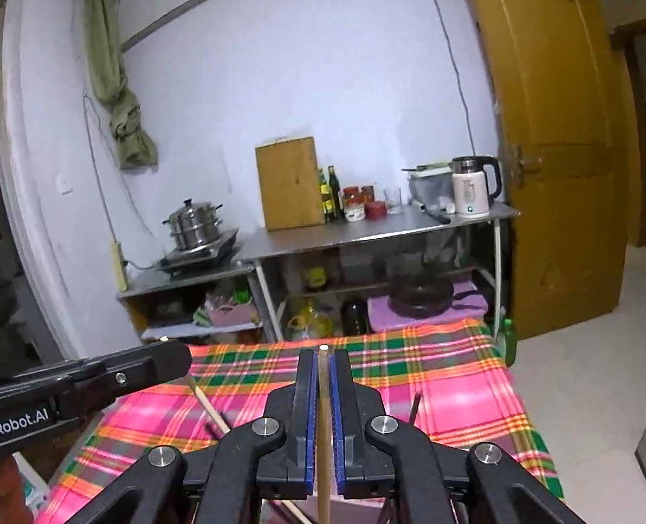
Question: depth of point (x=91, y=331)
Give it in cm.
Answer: Roughly 120.3 cm from the viewpoint.

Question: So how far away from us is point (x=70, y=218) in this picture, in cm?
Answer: Around 113.8 cm.

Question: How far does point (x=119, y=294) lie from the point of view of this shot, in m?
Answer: It's roughly 1.373 m from the lens.

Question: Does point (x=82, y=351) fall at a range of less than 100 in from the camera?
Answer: yes

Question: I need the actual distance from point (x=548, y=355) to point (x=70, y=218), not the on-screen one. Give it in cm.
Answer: Roughly 231.2 cm.

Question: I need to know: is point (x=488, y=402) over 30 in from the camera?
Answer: no

